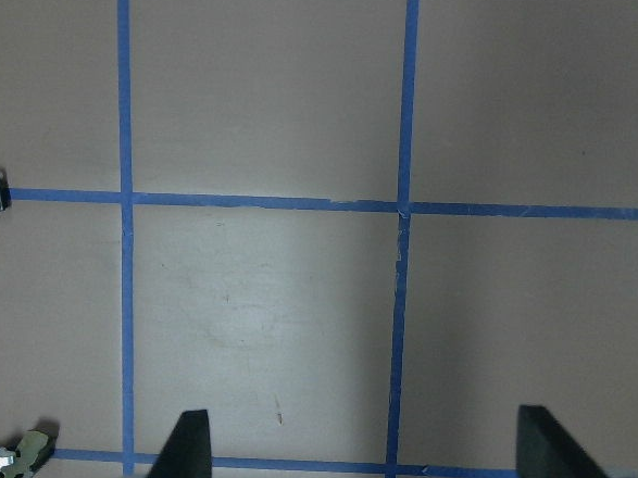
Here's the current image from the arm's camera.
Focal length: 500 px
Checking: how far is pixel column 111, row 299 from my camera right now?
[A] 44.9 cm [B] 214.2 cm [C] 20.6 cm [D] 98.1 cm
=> [A] 44.9 cm
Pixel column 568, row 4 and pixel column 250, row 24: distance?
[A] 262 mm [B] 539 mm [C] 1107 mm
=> [A] 262 mm
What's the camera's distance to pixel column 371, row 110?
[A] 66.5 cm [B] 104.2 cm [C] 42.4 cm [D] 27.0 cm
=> [C] 42.4 cm
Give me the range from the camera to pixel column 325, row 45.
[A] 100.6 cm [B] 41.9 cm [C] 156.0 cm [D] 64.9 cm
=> [B] 41.9 cm
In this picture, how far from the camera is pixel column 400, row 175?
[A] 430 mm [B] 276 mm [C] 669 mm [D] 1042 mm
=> [A] 430 mm
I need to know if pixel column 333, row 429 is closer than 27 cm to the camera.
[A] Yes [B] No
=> [B] No
